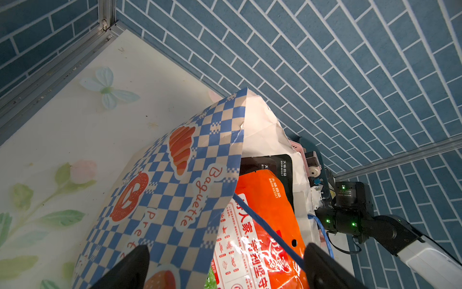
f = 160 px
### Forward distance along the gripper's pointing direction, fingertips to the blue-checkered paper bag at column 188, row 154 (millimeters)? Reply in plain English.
Looks like 101mm.

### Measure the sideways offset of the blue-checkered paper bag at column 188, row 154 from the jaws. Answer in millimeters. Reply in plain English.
Roughly 43mm left for the blue-checkered paper bag at column 188, row 154.

